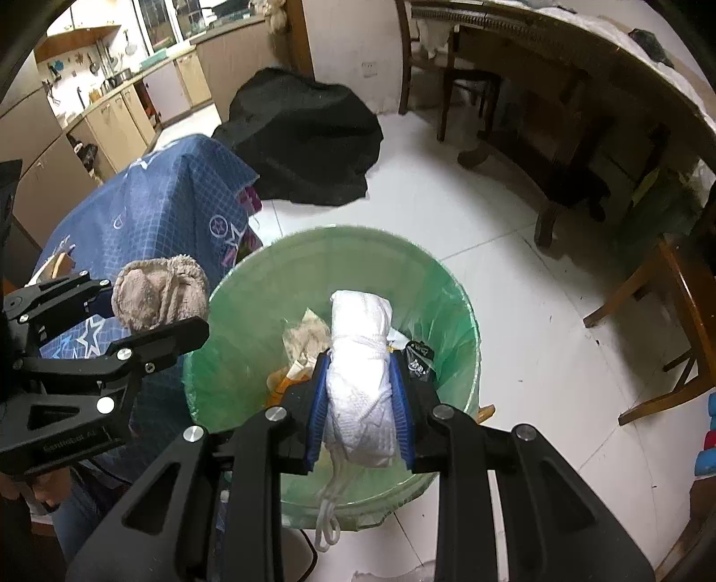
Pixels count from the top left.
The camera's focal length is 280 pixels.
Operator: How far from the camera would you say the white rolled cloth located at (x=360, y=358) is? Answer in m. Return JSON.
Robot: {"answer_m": 0.112}
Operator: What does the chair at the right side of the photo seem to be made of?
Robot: The chair seems to be made of wood.
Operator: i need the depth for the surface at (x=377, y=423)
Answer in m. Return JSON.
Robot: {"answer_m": 0.096}
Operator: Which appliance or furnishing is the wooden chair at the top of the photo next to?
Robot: The dark table
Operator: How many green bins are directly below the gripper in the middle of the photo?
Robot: There is one green bin.
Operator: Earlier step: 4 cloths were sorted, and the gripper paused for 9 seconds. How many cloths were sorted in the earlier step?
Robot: 4 cloths
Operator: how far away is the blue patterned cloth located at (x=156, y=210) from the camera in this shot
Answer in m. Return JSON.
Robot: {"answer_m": 0.277}
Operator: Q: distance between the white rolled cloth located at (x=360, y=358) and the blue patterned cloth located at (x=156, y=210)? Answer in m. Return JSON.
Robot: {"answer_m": 0.347}
